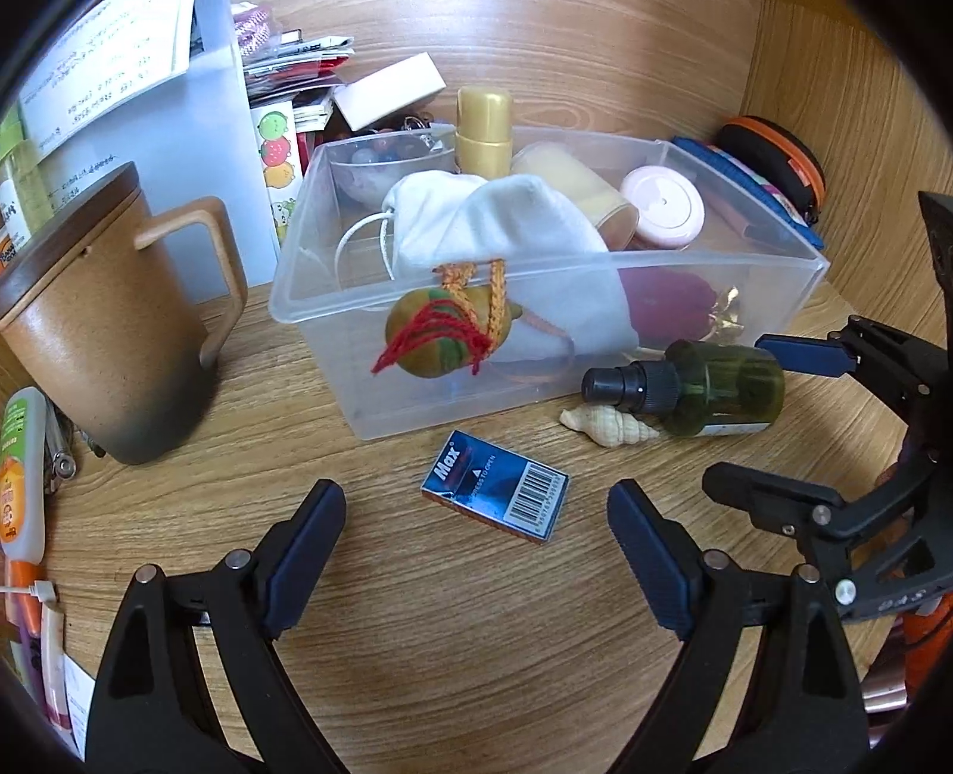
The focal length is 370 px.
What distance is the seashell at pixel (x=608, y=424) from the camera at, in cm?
I'd say 13.6 centimetres.
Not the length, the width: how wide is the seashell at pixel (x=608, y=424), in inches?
0.6 inches
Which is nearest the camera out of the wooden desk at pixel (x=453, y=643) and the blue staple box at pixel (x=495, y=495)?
The nearer one is the wooden desk.
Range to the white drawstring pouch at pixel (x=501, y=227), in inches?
About 3.2 inches from the camera.
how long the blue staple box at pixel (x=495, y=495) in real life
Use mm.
My estimate is 48 millimetres.
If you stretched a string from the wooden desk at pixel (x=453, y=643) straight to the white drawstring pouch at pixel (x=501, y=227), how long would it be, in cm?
Close to 12.2 centimetres.
